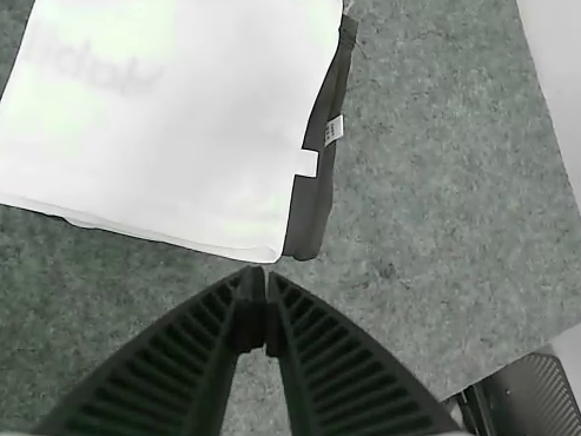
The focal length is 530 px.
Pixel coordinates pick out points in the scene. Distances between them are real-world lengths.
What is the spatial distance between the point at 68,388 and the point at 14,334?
0.134 feet

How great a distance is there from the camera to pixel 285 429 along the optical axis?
1.110 feet

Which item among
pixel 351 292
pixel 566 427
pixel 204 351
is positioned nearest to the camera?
pixel 204 351

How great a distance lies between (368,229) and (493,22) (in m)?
0.207

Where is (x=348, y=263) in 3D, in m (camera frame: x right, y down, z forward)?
(0.040, 0.031, 0.364)

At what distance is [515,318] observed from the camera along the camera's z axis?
0.416m

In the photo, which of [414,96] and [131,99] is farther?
[414,96]

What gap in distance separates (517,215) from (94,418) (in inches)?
15.80

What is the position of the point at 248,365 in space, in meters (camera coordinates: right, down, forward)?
(-0.026, 0.091, 0.333)

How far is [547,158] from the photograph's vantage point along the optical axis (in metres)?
0.440

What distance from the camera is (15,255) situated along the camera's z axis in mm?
286

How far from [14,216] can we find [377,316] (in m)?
0.234

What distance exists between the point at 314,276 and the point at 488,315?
0.149 m

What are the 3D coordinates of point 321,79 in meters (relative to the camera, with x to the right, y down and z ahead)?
(0.016, -0.074, 0.282)

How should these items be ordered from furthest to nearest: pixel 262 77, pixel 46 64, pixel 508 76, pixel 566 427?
pixel 566 427
pixel 508 76
pixel 262 77
pixel 46 64

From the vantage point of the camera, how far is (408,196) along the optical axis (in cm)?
38.5

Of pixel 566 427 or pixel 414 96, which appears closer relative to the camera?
pixel 414 96

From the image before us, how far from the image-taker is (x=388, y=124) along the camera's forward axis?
38.2 cm

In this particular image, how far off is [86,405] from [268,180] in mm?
191

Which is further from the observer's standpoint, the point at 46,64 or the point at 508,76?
the point at 508,76

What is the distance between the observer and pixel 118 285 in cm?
30.5

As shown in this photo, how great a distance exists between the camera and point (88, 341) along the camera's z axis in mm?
298

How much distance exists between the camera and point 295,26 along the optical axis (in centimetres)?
27.8
